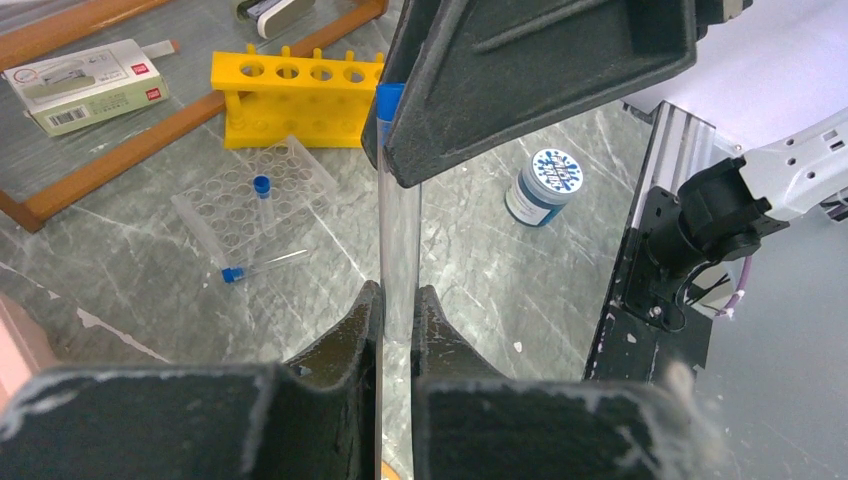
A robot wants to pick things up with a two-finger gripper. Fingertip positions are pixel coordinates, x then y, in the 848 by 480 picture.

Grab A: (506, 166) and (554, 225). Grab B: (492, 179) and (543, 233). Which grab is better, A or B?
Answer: A

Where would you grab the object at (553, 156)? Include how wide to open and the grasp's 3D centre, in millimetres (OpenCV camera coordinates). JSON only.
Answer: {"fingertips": [[514, 164], [572, 210]], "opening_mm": 83, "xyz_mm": [135, -62, 484]}

